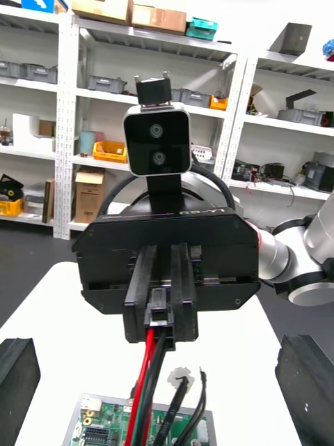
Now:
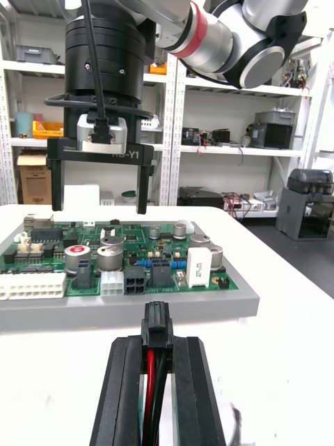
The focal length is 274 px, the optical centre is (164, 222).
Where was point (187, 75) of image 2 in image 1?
[247, 112]
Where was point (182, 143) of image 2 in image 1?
[232, 177]
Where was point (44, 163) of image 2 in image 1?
[99, 182]
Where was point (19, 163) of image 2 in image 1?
[77, 179]
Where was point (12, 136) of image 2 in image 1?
[74, 153]
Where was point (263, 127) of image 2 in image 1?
[320, 169]
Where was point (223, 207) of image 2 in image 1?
hidden
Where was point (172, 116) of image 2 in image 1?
[226, 151]
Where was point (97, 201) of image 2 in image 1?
hidden
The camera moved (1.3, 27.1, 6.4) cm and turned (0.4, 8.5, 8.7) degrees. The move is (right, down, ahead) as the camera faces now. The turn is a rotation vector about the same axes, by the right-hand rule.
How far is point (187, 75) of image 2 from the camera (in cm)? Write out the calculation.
Match in image 1: (247, 112)
Lens distortion: small
Corrected for the turn = (247, 112) rotated by (-0.4, -8.5, -8.7) degrees = (188, 109)
Disparity in y = 109 − 75 = 34 px
Pixels from centre = 109 − 222 = -113 px
Depth = (focal length × move down − pixels from centre × move ahead) ÷ disparity = (274 × 27.1 − (-113) × 6.4) ÷ 34 = (7425.4 − (-723.2)) ÷ 34 = 8148.6 ÷ 34 = 239.7 cm
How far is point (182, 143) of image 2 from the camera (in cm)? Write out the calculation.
Match in image 1: (232, 177)
Lens distortion: small
Corrected for the turn = (232, 177) rotated by (-0.4, -8.5, -8.7) degrees = (183, 173)
Disparity in y = 173 − 143 = 30 px
Pixels from centre = 173 − 222 = -49 px
Depth = (focal length × move down − pixels from centre × move ahead) ÷ disparity = (274 × 27.1 − (-49) × 6.4) ÷ 30 = (7425.4 − (-313.6)) ÷ 30 = 7739 ÷ 30 = 258.0 cm
